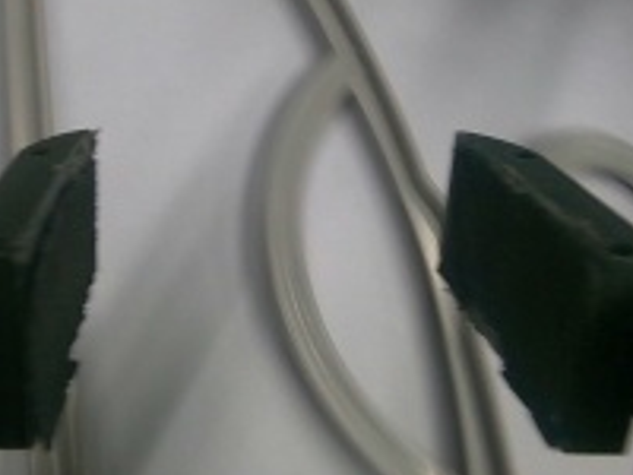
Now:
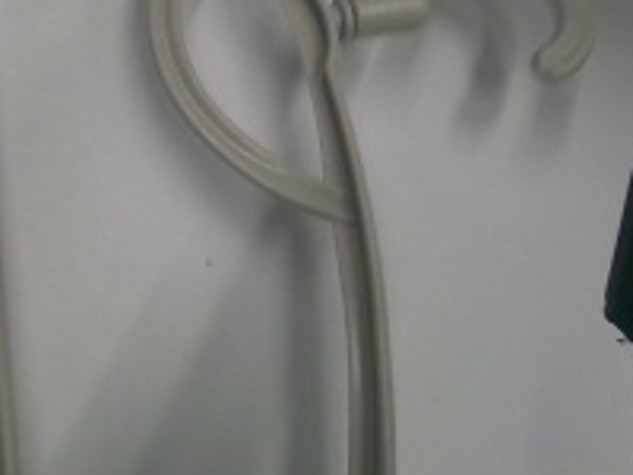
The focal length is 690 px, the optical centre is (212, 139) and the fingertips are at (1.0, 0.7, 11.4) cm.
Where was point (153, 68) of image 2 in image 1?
[267, 297]
